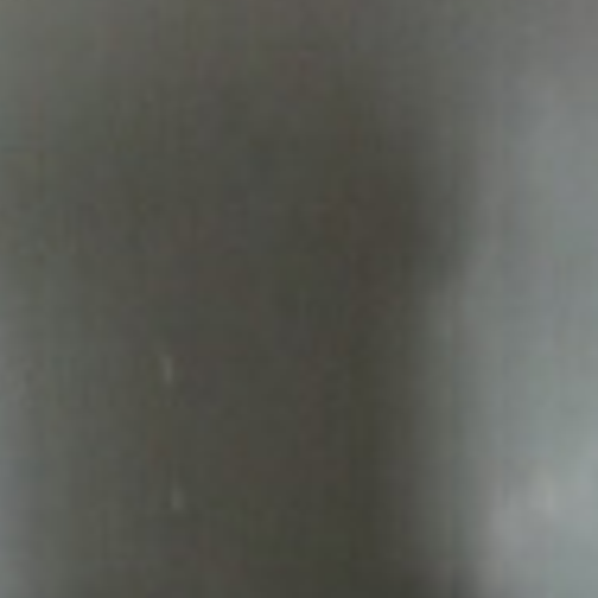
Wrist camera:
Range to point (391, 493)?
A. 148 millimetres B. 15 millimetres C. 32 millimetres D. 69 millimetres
A.
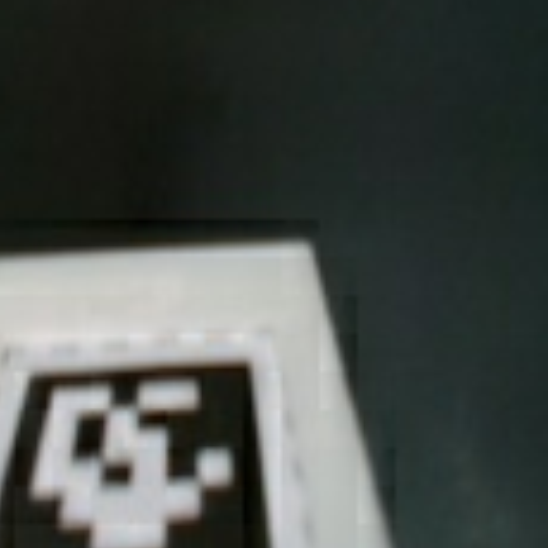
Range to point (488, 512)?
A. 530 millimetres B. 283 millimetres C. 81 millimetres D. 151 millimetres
D.
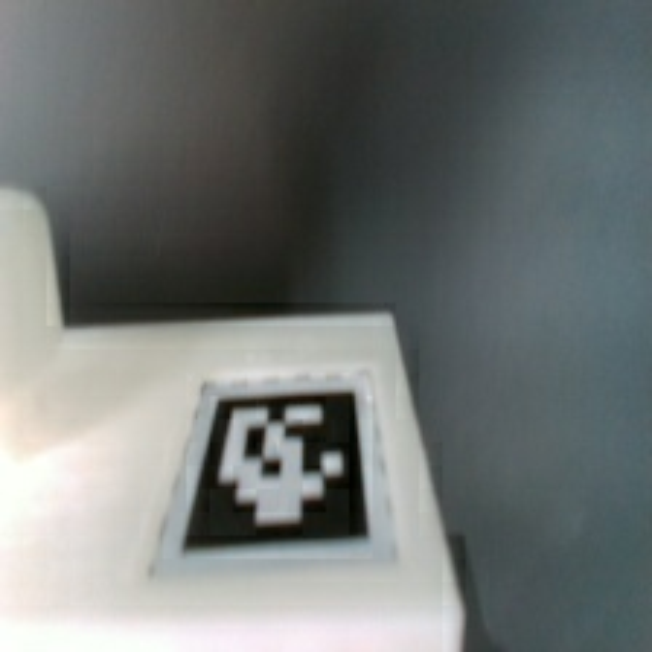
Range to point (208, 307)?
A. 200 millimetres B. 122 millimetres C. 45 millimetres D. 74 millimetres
B.
